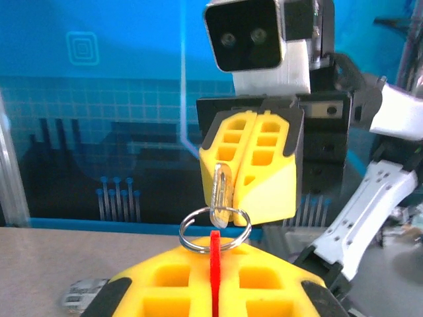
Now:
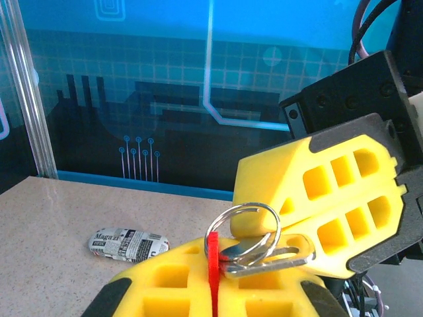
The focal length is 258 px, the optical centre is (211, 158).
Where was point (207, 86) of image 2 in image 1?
[183, 123]
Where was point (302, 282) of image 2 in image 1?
on the gripper
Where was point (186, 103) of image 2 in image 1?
[163, 140]
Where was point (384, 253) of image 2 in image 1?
moved
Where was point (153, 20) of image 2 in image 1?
[127, 63]
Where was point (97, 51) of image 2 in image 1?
[71, 95]
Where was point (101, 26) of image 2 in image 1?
[75, 70]
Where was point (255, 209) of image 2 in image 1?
moved
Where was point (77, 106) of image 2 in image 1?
[51, 150]
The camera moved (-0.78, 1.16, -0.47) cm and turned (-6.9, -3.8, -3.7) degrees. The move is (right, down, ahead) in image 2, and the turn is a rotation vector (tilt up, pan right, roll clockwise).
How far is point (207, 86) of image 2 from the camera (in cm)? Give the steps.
Same point in image 1: (183, 123)
Lens distortion: small
Corrected for the turn = (183, 123) rotated by (6.9, 3.8, 3.7) degrees = (203, 90)
Disparity in x = 203 - 207 = -4 px, too small to triangulate
Depth: about 65.6 cm
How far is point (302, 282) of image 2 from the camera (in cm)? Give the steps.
Same point in image 1: it moves with the camera, so can't triangulate
Depth: about 6.2 cm
